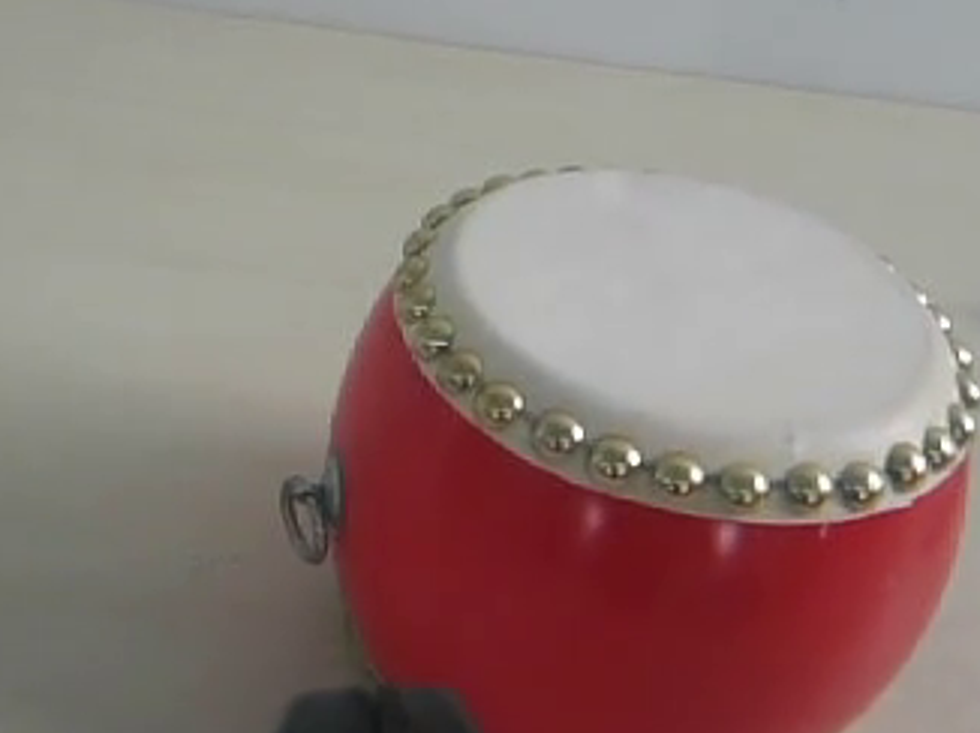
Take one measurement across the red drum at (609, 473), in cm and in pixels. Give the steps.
Real size ≈ 13.0 cm
Edges: (356, 350), (923, 627)
Size in the image = √((923 - 356)² + (627 - 350)²) = 631 px
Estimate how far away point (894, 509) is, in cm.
27.9
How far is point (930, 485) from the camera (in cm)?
28.5
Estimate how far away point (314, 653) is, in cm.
35.6
